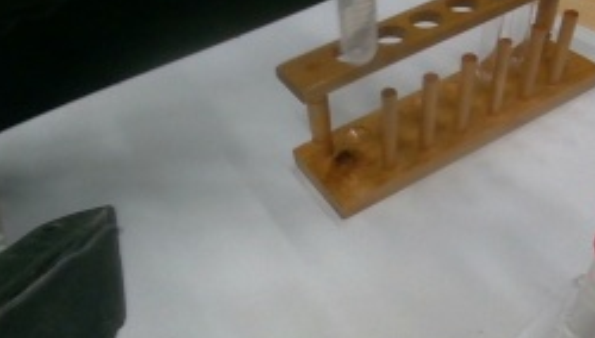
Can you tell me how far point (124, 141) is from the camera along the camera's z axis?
43.2 centimetres

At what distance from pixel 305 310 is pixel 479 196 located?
0.452 ft

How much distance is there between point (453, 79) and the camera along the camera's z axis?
0.395 m

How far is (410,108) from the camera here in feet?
1.258

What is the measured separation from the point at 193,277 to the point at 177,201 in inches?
2.80

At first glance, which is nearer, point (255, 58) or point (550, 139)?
point (550, 139)

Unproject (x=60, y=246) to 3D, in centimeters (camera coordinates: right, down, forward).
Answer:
(-3.4, 1.1, 7.4)

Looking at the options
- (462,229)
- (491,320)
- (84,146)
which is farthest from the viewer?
(84,146)

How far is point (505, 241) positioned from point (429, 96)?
0.100m

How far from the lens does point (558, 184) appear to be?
13.02 inches

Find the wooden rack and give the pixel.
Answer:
[441,65]

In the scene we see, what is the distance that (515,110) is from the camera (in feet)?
1.202

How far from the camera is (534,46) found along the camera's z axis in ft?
1.136

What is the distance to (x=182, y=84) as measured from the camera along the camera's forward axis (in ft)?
1.589

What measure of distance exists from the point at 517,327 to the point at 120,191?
28.4 centimetres

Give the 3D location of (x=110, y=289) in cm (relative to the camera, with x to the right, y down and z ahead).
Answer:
(-3.0, 1.9, 8.3)

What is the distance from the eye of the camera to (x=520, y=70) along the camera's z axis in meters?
0.392

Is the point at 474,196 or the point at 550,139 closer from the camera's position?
the point at 474,196
